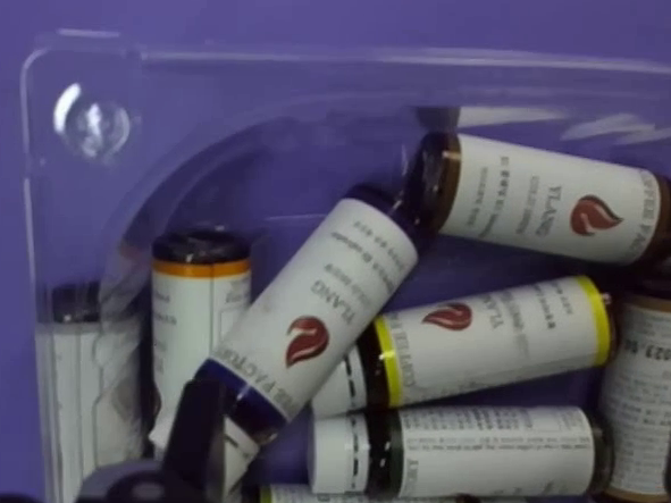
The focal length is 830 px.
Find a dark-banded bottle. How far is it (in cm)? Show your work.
Pixel: (491, 454)
Opposite edges: (309, 451), (607, 451)
Size in the image = 607 - 309 = 298 px
Real size: about 7.7 cm
Depth = focal length * real size / size in the image = 830 * 7.7 / 298 = 21.4 cm
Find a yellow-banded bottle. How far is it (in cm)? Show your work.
Pixel: (491, 340)
Opposite edges: (450, 300), (469, 392)
Size in the image = sqrt((469 - 450)^2 + (392 - 300)^2) = 94 px
Real size: about 2.3 cm
Depth = focal length * real size / size in the image = 830 * 2.3 / 94 = 20.3 cm
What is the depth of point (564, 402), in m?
0.225
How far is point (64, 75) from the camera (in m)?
0.196
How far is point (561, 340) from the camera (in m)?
0.202
